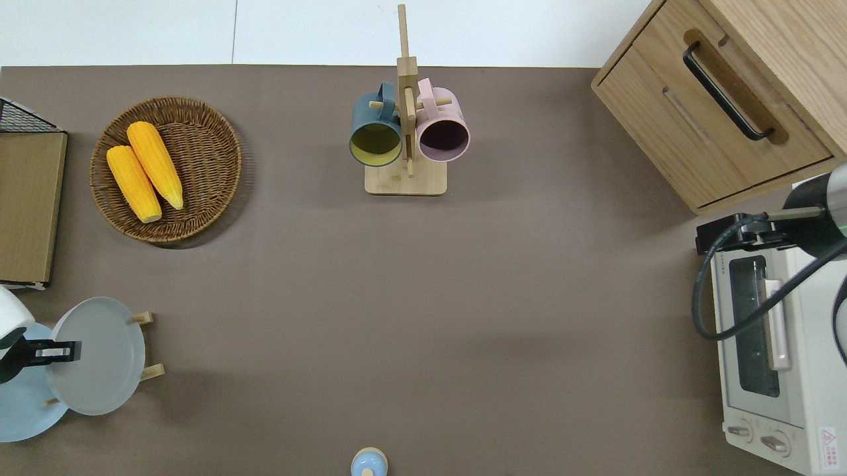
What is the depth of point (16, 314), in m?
0.512
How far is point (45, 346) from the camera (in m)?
0.596
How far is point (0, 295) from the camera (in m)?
0.515
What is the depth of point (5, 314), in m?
0.509
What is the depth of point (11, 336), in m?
0.511
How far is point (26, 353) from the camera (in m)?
0.569
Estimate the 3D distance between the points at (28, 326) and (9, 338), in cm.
2.0
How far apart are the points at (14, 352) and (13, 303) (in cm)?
7.9
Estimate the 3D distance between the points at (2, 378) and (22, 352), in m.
0.033
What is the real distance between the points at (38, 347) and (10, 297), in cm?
10.3
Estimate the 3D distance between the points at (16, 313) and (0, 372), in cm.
8.7
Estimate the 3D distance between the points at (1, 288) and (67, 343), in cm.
12.3
